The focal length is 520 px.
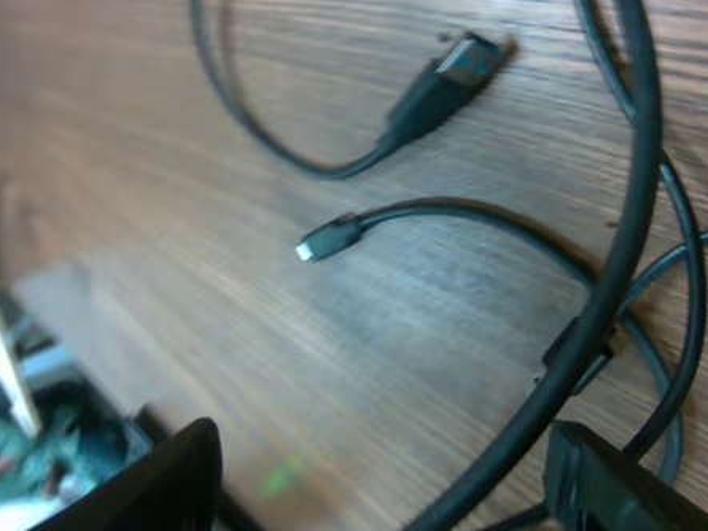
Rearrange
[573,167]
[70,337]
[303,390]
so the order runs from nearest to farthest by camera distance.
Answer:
[573,167] < [303,390] < [70,337]

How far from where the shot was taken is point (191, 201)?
0.939 feet

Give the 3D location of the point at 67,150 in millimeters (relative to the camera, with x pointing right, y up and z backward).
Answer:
(-210, 85, -393)

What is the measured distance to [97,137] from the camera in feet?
1.13

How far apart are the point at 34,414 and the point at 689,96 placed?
8.267ft

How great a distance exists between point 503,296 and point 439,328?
1.27 inches

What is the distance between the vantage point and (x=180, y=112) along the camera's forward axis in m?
0.26

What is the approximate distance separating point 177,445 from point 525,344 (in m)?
0.12

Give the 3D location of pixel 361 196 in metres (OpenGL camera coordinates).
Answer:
(0.003, 0.026, -0.192)

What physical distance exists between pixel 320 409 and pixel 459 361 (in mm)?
106

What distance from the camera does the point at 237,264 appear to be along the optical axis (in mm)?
274

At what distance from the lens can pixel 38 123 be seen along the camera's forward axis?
417 millimetres

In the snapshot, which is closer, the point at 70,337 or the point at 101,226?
the point at 101,226

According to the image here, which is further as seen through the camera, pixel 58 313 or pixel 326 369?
pixel 58 313

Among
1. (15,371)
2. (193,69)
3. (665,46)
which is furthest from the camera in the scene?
(15,371)

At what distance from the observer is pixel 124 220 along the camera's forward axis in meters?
0.36

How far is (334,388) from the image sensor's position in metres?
0.25

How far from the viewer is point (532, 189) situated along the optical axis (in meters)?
0.14

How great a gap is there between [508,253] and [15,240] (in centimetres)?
63.4

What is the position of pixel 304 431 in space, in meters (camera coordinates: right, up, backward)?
(-0.026, -0.091, -0.288)

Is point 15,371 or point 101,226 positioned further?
point 15,371

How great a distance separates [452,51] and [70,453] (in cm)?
245.0

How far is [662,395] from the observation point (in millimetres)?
134
